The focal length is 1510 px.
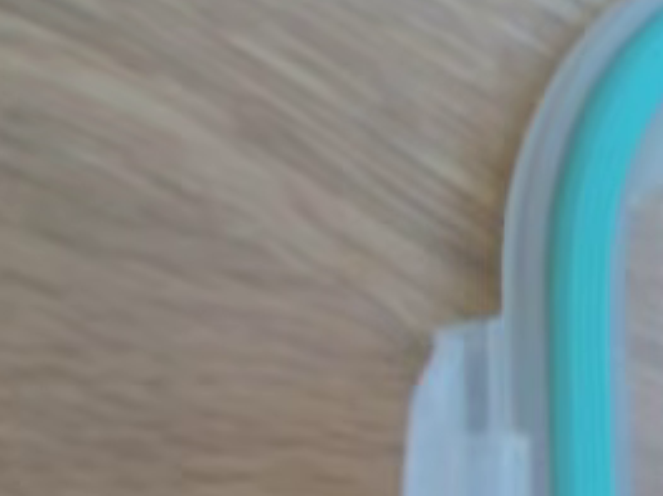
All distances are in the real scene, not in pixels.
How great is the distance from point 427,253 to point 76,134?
0.039 metres

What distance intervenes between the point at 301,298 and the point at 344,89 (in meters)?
0.022

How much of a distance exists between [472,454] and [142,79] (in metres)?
0.053

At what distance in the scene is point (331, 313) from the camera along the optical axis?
0.156m

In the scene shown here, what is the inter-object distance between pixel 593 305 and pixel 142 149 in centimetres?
5.2

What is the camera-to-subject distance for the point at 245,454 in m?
0.152

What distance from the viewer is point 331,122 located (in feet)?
0.512

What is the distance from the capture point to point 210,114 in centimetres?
15.1

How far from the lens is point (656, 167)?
17.2cm

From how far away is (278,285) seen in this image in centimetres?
15.4

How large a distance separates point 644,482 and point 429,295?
3.4 cm

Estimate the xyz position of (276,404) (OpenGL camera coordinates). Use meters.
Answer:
(-0.006, -0.016, -0.154)

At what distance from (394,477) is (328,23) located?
4.8 centimetres

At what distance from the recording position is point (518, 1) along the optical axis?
0.165 metres

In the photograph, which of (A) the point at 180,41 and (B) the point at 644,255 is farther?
(B) the point at 644,255

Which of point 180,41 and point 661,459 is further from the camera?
point 661,459

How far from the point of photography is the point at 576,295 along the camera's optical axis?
0.162m

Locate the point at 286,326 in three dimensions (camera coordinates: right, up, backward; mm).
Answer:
(-5, -8, -154)

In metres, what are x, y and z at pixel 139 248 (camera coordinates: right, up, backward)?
(-0.019, 0.000, -0.148)

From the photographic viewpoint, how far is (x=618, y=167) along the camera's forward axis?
16.5cm
